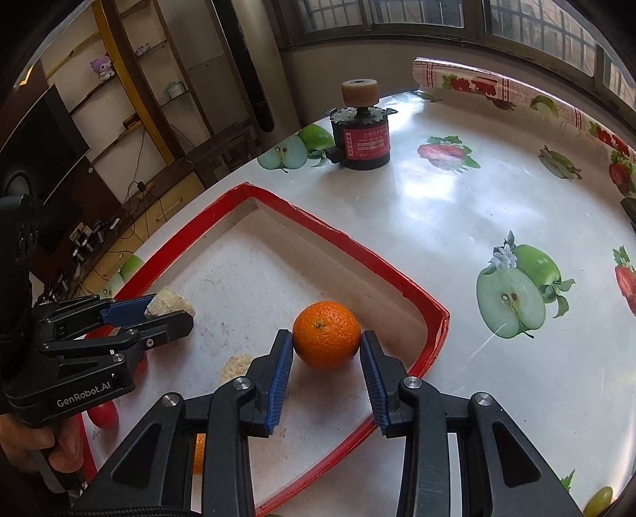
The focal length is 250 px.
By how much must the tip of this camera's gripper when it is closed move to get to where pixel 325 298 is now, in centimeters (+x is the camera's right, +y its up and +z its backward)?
(0.0, 2.0, -2.9)

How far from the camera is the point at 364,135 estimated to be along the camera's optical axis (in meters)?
0.202

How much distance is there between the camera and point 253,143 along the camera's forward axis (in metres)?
1.277

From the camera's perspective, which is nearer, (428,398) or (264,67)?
(428,398)

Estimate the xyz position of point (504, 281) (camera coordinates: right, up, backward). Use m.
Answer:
(0.127, -0.006, -0.139)

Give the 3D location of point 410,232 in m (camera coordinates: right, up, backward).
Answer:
(0.066, 0.032, -0.179)

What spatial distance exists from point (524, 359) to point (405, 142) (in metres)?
0.263

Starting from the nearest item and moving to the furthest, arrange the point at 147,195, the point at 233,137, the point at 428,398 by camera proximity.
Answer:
1. the point at 428,398
2. the point at 233,137
3. the point at 147,195

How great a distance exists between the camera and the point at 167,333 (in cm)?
13.0

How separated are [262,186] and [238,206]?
4.1 cm

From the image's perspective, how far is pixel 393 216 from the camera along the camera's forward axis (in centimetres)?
19.2

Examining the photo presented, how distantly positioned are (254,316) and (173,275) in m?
0.104

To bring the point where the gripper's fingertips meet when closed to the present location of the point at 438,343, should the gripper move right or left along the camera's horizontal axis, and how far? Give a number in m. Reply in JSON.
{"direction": "right", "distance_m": 0.052}

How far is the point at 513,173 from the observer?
0.646 feet

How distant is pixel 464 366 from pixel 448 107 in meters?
0.406

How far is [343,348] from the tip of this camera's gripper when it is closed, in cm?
1.8

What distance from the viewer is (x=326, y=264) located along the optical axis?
0.172m

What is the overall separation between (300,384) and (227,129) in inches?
64.15

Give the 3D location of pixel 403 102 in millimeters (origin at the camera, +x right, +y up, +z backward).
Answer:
(131, 284, -319)

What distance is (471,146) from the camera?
23.4 centimetres

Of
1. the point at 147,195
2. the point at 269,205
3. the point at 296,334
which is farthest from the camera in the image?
the point at 147,195

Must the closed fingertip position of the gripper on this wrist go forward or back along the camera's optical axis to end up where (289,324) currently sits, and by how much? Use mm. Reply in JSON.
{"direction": "forward", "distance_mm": 24}

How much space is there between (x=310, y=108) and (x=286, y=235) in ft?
6.337

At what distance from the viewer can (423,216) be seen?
0.607ft

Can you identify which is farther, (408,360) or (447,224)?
(447,224)

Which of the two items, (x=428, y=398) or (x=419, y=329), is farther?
(x=419, y=329)

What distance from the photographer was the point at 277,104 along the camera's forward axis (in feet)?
4.775
